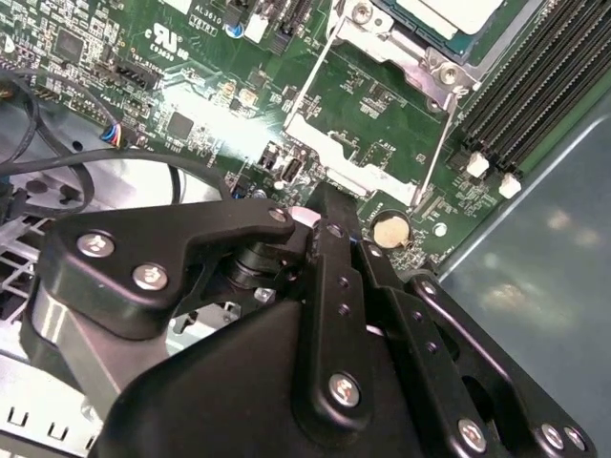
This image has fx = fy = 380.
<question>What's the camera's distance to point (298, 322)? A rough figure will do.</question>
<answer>Somewhere near 86 millimeters.</answer>
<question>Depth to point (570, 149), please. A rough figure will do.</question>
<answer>Depth: 179 millimeters.</answer>
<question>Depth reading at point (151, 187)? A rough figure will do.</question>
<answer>About 222 millimeters.</answer>
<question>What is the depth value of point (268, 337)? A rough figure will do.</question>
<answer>Somewhere near 78 millimeters.</answer>
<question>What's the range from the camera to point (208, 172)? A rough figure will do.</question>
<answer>189 millimeters from the camera.</answer>
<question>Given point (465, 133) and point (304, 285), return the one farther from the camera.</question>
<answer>Point (465, 133) lies farther out.</answer>
